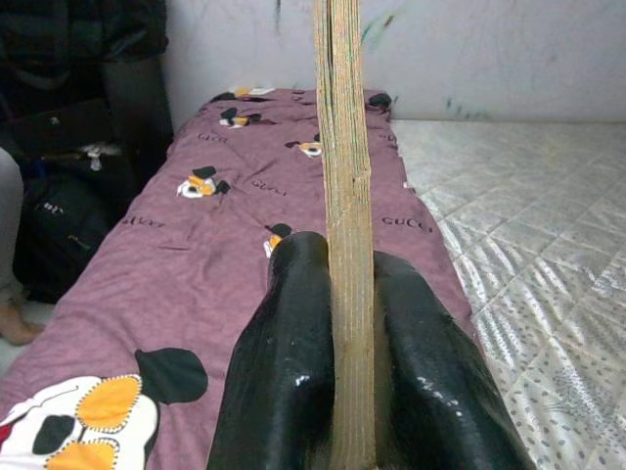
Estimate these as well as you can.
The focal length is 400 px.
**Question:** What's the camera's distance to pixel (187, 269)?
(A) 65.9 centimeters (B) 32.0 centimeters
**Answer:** A

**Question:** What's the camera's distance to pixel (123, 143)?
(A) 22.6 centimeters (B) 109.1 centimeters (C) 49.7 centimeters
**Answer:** B

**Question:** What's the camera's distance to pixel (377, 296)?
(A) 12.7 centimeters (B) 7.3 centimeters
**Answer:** B

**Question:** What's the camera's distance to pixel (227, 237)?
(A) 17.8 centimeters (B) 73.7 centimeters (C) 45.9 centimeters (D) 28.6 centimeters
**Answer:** B

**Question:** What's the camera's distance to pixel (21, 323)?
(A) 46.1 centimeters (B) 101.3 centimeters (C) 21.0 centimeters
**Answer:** B

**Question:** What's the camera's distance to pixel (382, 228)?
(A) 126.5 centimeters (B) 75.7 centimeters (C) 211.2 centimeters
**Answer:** B

